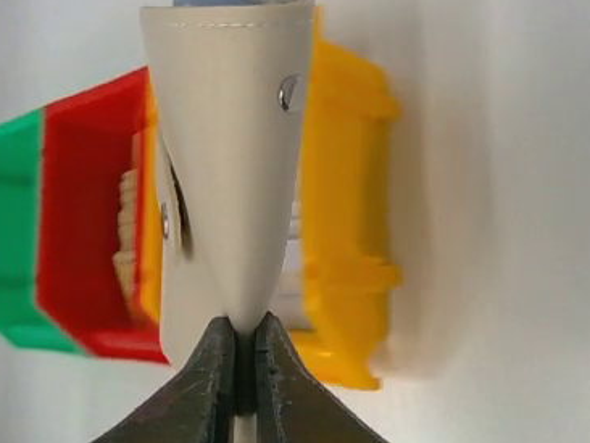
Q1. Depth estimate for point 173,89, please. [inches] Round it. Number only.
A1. 5

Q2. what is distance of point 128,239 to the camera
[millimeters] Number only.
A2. 454

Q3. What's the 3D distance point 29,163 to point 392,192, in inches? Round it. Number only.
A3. 13

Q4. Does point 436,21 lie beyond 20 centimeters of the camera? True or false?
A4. true

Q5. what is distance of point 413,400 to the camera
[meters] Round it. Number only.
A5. 0.32

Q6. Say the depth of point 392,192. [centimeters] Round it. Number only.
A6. 34

